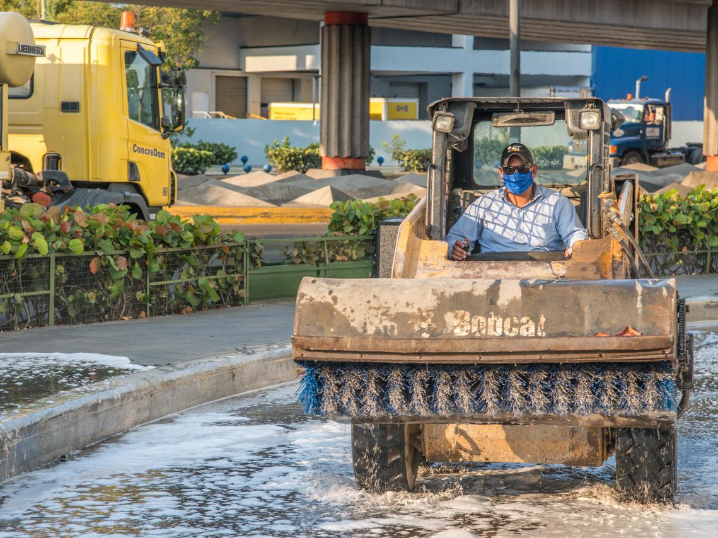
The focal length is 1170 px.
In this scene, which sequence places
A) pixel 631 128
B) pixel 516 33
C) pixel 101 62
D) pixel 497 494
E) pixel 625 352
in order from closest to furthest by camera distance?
1. pixel 625 352
2. pixel 497 494
3. pixel 101 62
4. pixel 516 33
5. pixel 631 128

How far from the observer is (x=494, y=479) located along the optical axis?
6279 mm

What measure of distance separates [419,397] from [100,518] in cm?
167

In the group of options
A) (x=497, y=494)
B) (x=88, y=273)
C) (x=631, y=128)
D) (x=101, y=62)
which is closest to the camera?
(x=497, y=494)

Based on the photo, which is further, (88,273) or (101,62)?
(101,62)

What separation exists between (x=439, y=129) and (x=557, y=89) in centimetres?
5075

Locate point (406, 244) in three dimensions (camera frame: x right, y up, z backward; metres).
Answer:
(0.27, 0.14, -6.67)

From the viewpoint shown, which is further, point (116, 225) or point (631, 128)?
point (631, 128)

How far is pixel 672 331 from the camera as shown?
4.99 meters

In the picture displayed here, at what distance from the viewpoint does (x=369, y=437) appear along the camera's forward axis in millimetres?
5707

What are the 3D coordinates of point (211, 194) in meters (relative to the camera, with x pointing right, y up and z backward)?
(-3.27, 1.64, -26.02)

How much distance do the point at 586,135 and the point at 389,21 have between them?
2668cm

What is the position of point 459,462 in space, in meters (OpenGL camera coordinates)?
(0.56, -1.09, -6.55)

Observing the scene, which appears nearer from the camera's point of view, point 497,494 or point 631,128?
point 497,494

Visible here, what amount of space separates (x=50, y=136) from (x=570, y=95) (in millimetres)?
42766

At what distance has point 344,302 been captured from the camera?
17.6 ft

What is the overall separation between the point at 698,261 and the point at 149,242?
27.6 ft

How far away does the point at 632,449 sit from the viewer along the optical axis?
5544 millimetres

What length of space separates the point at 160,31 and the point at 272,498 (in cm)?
4522

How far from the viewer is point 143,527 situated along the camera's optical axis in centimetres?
548

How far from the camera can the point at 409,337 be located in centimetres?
522

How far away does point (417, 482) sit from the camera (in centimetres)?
620

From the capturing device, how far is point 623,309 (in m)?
5.09
